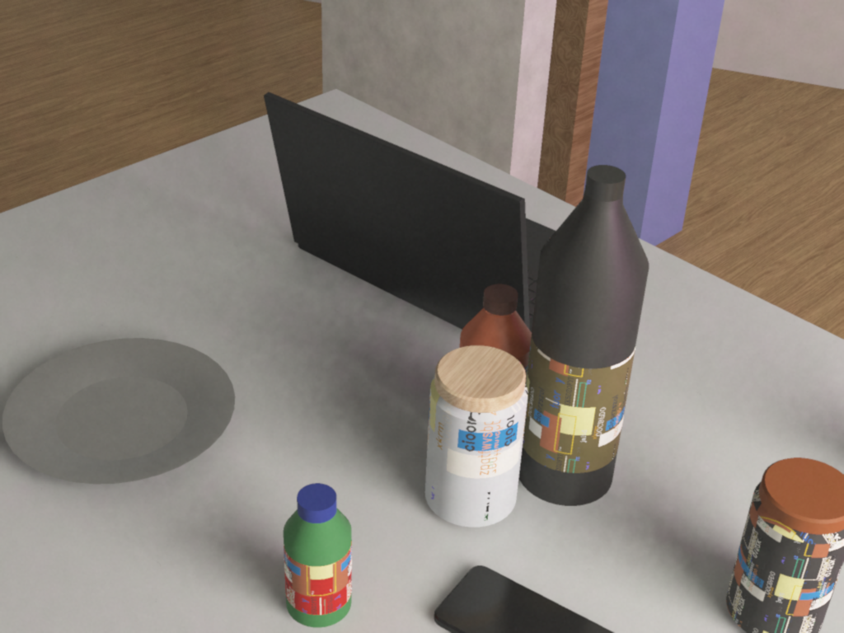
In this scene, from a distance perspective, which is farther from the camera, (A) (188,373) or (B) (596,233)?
(A) (188,373)

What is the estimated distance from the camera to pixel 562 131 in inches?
98.96

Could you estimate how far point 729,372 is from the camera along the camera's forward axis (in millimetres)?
1251

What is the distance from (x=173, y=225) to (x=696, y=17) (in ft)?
5.233

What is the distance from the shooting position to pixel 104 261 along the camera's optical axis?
137.7cm

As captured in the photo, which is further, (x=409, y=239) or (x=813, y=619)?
(x=409, y=239)

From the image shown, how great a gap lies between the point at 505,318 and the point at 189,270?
453mm

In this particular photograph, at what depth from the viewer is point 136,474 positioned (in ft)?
3.526

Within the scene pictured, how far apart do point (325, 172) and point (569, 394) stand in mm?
412

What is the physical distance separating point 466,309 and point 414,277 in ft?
0.231

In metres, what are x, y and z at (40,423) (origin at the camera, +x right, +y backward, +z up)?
(-0.355, -1.136, -0.100)

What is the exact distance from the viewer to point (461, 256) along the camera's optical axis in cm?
121.5

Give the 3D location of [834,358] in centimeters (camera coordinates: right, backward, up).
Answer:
(43.3, -127.8, -4.4)

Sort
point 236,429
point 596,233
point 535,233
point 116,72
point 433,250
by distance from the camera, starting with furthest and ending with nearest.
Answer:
point 116,72
point 535,233
point 433,250
point 236,429
point 596,233

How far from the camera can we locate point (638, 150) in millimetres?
2812

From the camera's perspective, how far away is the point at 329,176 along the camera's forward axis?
128.2cm

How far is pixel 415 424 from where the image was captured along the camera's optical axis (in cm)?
116.6
